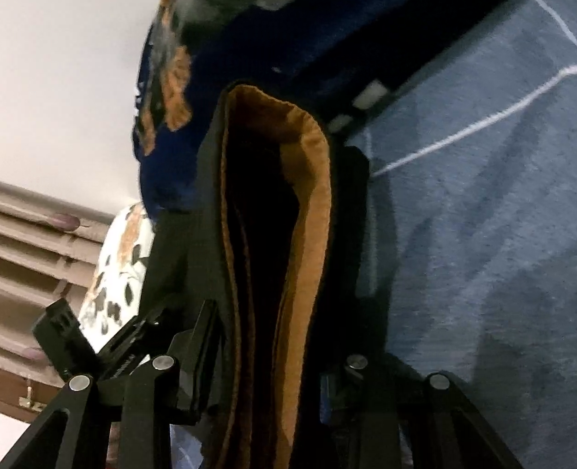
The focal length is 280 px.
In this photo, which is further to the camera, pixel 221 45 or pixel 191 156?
pixel 191 156

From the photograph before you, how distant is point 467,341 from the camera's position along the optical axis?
7.3 centimetres

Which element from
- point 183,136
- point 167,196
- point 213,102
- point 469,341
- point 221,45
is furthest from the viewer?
point 167,196

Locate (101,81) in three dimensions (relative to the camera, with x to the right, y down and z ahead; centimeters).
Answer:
(-32.6, -27.8, 37.2)

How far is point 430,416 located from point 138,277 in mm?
665

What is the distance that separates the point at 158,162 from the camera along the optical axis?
11.25 inches

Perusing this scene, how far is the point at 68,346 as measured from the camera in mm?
203

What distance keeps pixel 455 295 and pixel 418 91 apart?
9.3 cm

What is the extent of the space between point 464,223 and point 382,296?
0.044 m

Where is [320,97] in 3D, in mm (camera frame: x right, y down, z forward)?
(22, -85, 163)

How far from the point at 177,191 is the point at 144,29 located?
0.831 feet

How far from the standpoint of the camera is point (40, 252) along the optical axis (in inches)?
30.55

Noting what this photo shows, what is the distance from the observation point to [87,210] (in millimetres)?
941

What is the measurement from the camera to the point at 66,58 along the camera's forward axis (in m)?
0.303

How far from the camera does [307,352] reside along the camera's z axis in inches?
3.56

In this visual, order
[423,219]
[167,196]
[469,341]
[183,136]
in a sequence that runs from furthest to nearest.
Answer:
[167,196]
[183,136]
[423,219]
[469,341]

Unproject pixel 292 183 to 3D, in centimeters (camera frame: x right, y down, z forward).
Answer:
(0.2, -2.3, 12.6)

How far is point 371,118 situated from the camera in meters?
0.141

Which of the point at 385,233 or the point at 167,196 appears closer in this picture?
the point at 385,233

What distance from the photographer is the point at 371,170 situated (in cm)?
13.3

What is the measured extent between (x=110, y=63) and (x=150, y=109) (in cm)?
21.8

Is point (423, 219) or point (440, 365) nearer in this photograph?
point (440, 365)

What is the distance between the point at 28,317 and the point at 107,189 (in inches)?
24.79
